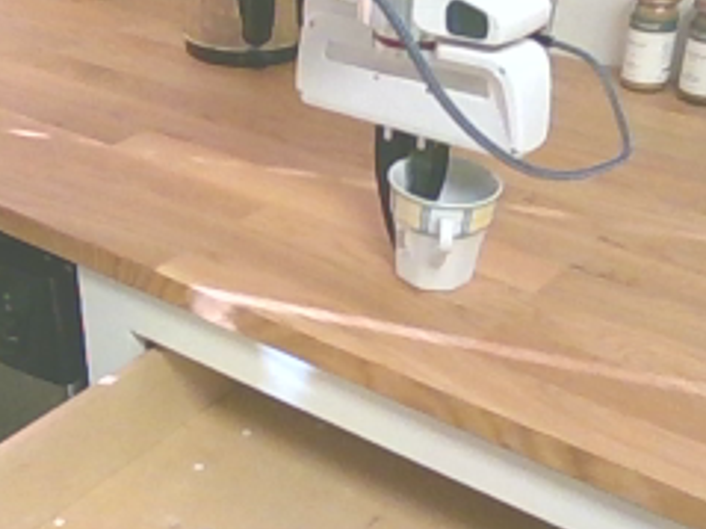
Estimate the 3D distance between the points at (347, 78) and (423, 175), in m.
0.091
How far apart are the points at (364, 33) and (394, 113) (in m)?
0.060
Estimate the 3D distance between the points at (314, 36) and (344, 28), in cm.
3.0
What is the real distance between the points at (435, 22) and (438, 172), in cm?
12.4
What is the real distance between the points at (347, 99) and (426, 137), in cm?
6.9
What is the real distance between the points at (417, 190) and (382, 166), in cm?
3.4
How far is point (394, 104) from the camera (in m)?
0.823
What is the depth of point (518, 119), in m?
0.753
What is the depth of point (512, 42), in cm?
74.9
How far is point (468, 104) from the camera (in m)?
0.779
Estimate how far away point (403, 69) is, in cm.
80.9
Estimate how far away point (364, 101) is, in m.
0.840
